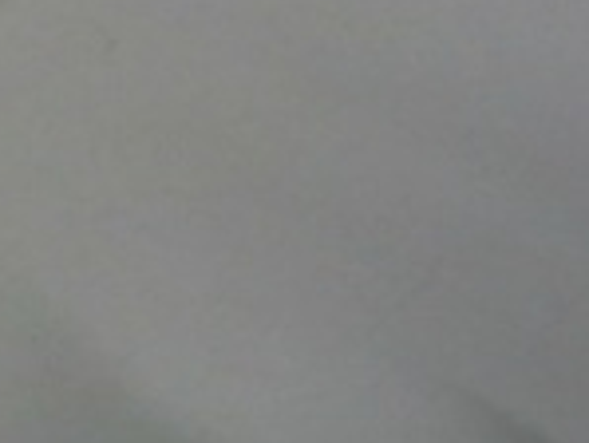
The distance from the camera to the spot at pixel column 393, row 17 minus the distance to the spot at pixel column 278, row 318 comes out to 4.0 centimeters.
The distance from the camera to the spot at pixel column 361, row 85 minus the distance to the spot at pixel column 278, row 282 comes out to 2.5 centimeters.
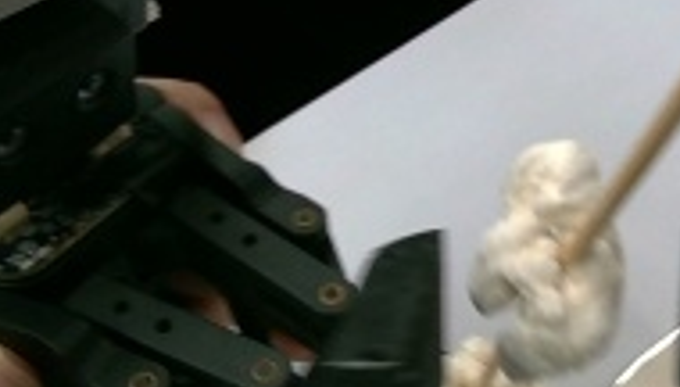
The distance from the camera to the spot at pixel column 646, row 80 minus the distance to the spot at pixel column 26, row 55 comes out to 17.1 centimeters.
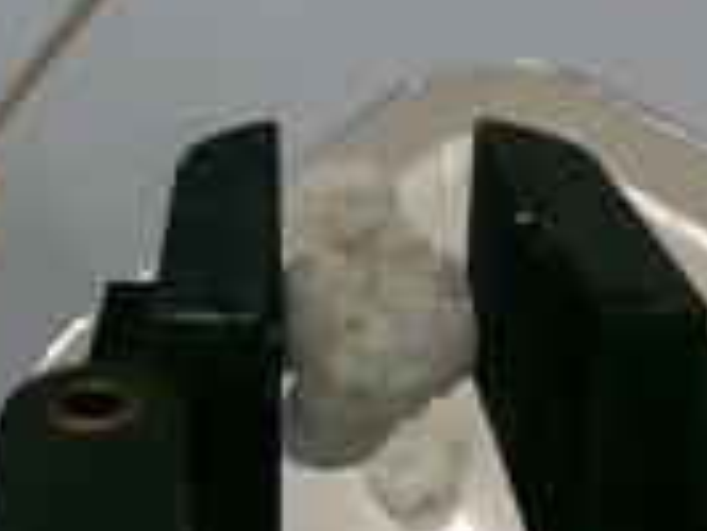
The distance from the camera to the spot at pixel column 348, row 66 minus the distance to the spot at pixel column 587, row 512 comes out to 24.5 centimeters.
